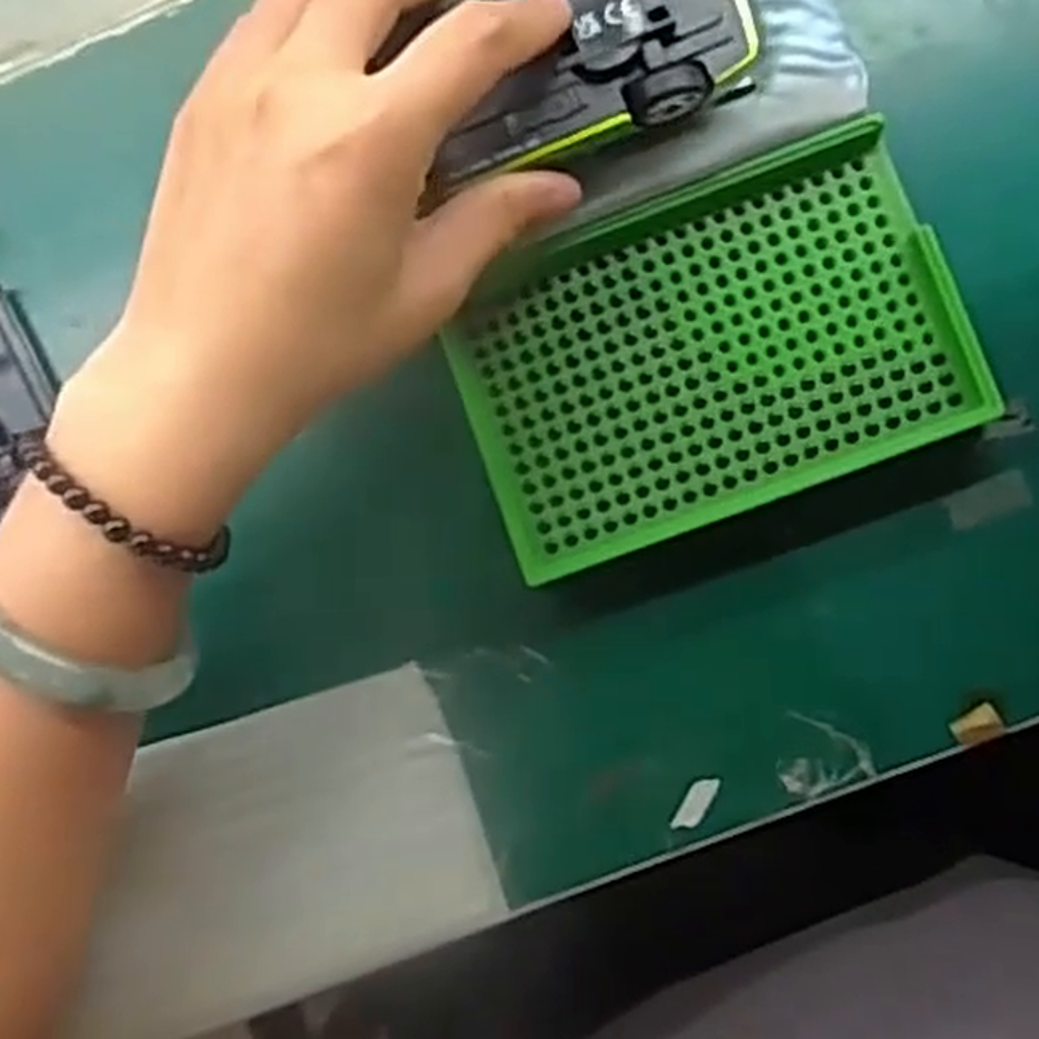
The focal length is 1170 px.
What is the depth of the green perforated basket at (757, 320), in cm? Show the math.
Edges: (475, 445), (950, 266)
True span ≈ 14.6 cm
Span in pixels = sqrt((950 - 475)^2 + (445 - 266)^2) = 508 px
Distance from the camera = focal length * true span / span in pixels = 1170 * 14.6 / 508 = 33.6 cm
